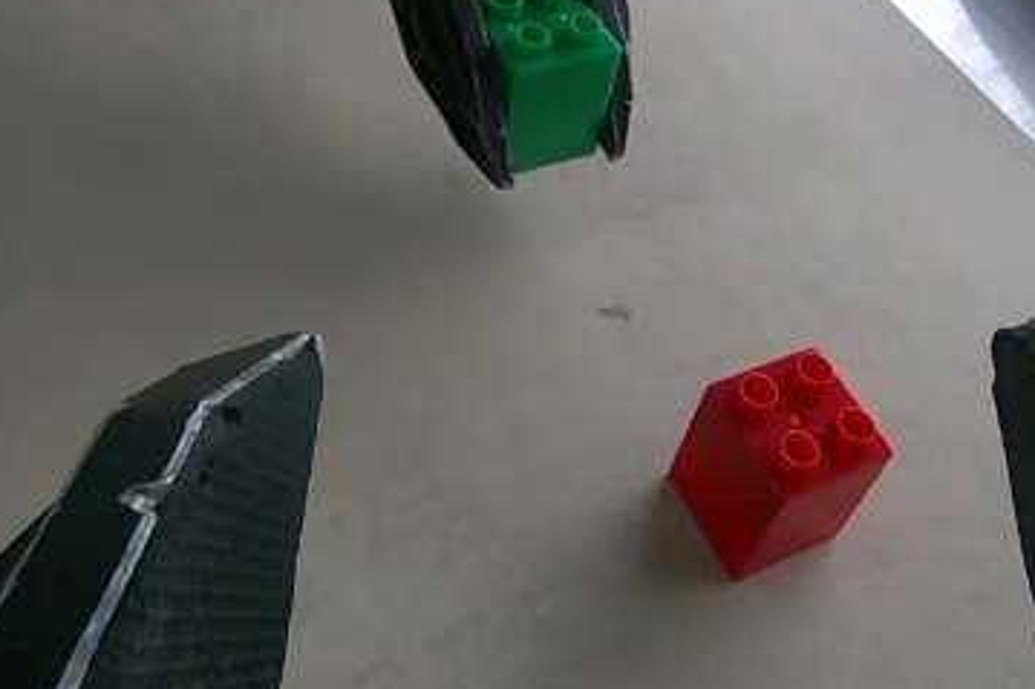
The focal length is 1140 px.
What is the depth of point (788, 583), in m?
0.257
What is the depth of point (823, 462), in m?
0.233
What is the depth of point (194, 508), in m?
0.072
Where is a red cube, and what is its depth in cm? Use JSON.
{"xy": [776, 462], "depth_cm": 23.0}
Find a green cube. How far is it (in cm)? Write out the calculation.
Location: (554, 44)
Edge pixels: (507, 80), (620, 58)
Size in pixels = √((620 - 507)² + (80 - 58)²) = 115 px
Real size ≈ 3.0 cm
Distance = focal length · real size / size in pixels = 1140 · 3.0 / 115 = 29.7 cm
